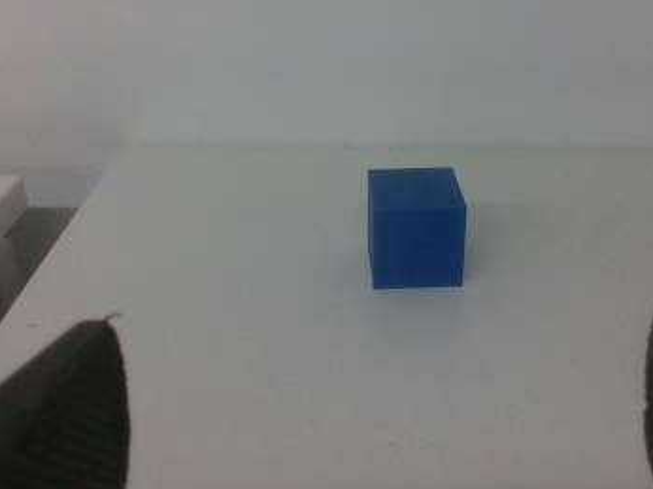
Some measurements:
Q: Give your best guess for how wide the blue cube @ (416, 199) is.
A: 51 millimetres
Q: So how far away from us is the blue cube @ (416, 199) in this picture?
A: Approximately 449 millimetres.
